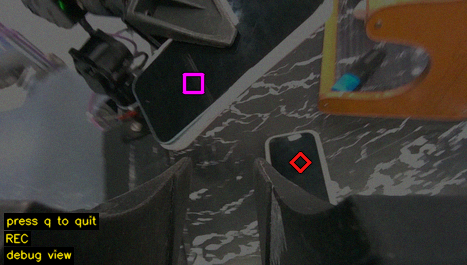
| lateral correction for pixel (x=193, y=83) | left |
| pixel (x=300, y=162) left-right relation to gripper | right |
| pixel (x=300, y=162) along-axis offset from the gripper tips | 9.8 cm |
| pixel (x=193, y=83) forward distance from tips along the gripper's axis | 5.1 cm |
